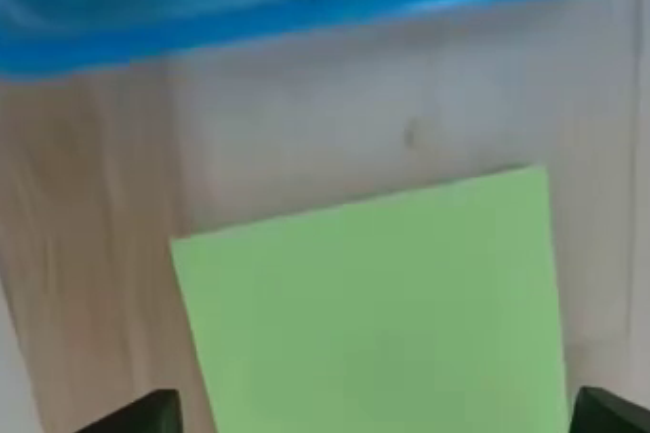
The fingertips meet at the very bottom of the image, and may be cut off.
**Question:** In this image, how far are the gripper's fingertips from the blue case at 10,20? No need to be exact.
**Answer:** 9 centimetres

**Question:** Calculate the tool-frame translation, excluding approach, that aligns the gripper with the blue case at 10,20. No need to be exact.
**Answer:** 6 centimetres left, then 6 centimetres up

